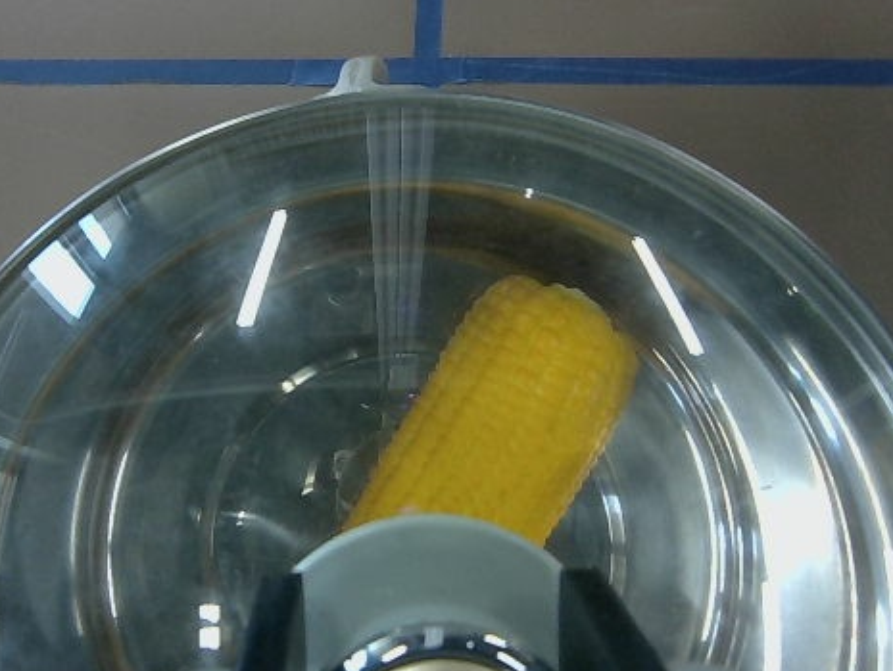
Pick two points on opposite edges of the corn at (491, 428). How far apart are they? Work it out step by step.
Physical span ≈ 5.0 cm
Endpoints: (423, 387), (583, 483)
Span in pixels = √((583 − 423)² + (483 − 387)²) = 187 px
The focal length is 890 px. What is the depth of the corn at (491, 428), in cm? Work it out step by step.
Distance from the camera = focal length × physical span / span in pixels = 890 × 5.0 / 187 = 23.8 cm
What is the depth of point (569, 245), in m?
0.225
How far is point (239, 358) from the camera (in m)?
0.268
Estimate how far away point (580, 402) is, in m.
0.230
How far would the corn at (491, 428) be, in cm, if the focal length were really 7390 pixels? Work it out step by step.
Distance from the camera = focal length × physical span / span in pixels = 7390 × 5.0 / 187 = 197.6 cm
